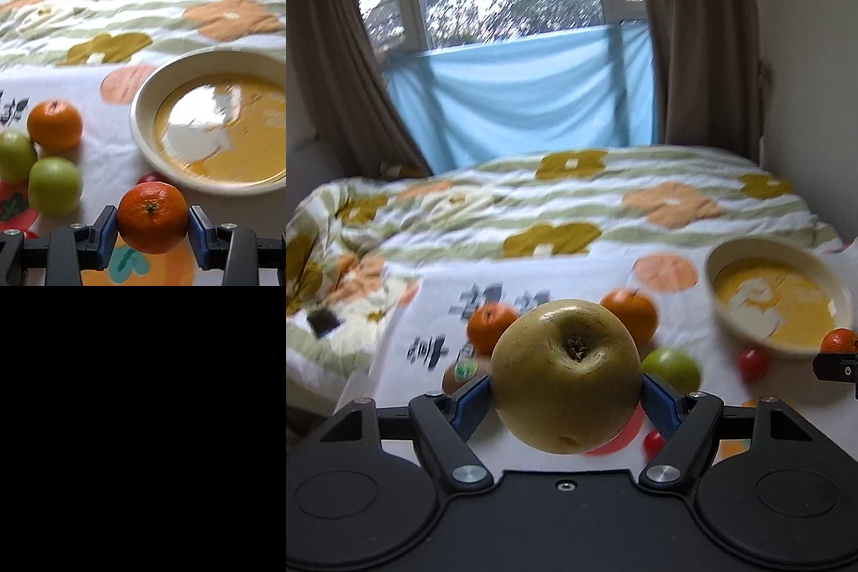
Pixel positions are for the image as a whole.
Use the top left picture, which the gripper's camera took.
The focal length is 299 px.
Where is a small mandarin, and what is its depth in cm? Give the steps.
Pixel: (152, 219)
Edges: (116, 217), (188, 217)
Size in the image = 188 - 116 = 72 px
Actual size ≈ 3.1 cm
Depth = focal length × actual size / size in the image = 299 × 3.1 / 72 = 12.9 cm
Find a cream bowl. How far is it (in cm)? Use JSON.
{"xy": [231, 88], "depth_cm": 33.1}
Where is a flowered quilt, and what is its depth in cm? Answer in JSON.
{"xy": [147, 4], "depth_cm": 94.0}
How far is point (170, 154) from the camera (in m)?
0.286
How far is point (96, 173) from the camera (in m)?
0.293
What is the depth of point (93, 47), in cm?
82.0
